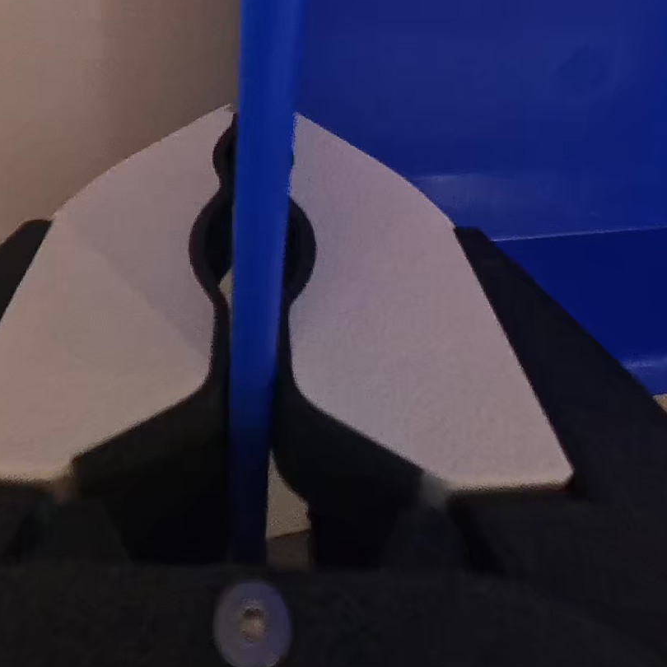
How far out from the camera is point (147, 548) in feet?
0.786

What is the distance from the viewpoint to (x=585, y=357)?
0.273 feet

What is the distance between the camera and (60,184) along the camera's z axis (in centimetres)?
27.9

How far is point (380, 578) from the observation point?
6.0 cm

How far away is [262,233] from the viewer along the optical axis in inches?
2.74

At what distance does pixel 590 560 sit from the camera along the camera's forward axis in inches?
2.66

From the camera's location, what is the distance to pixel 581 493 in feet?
0.235

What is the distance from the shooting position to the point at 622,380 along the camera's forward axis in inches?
3.20

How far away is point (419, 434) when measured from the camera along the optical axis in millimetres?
73
